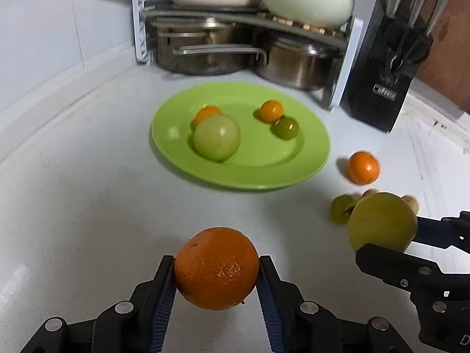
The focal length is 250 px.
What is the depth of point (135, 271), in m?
0.186
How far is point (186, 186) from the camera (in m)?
0.244
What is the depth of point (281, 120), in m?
0.284
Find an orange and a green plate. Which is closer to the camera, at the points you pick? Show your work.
Orange: at (217, 264), depth ≈ 9.8 cm
Green plate: at (266, 161), depth ≈ 26.6 cm
Comparison: 9.8 < 26.6
Closer: orange
